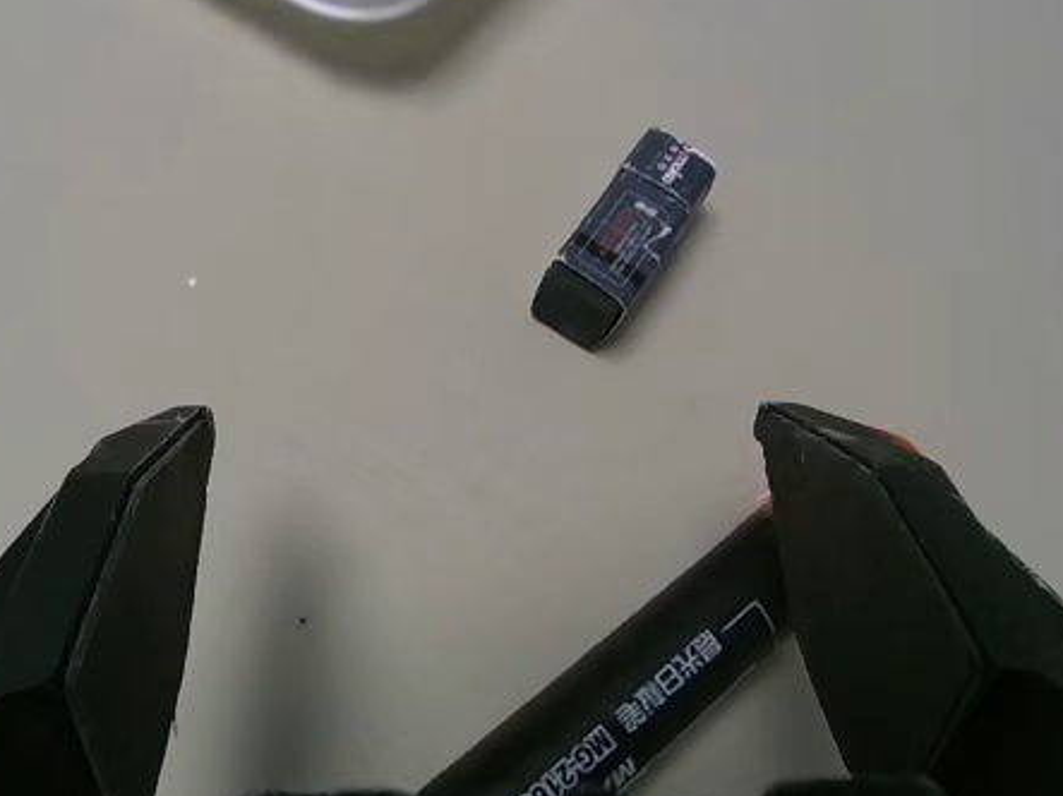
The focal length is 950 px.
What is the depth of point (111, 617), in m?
0.085
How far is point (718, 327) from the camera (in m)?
0.177
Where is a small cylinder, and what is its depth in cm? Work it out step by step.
Position in the image: (639, 694)
Edge pixels: (593, 650), (669, 742)
Span in pixels = √((669 - 593)² + (742 - 650)²) = 119 px
True span ≈ 1.7 cm
Distance = focal length · true span / span in pixels = 950 · 1.7 / 119 = 13.6 cm
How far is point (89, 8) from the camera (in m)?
0.188
